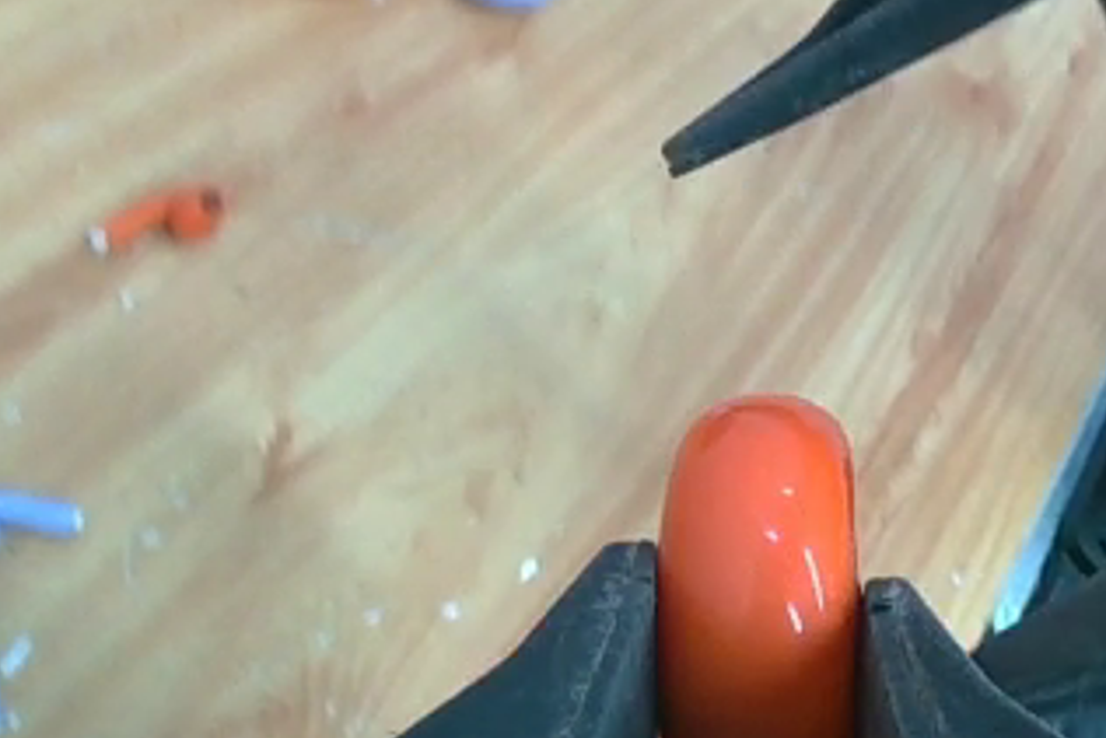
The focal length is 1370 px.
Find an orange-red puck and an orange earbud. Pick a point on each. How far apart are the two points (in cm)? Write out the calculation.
Orange-red puck: pixel (761, 536), depth ~ 13.0 cm
Orange earbud: pixel (194, 211), depth ~ 33.2 cm
Difference across the image ~ 15.2 cm
Depth difference = 33.2 - 13.0 = 20.2 cm
Total distance = sqrt(difference across the image**2 + depth difference**2) = sqrt(15.2**2 + 20.2**2) = 25.3 cm
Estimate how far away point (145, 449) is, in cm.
31.5
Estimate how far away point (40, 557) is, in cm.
29.3
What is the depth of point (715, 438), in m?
0.140
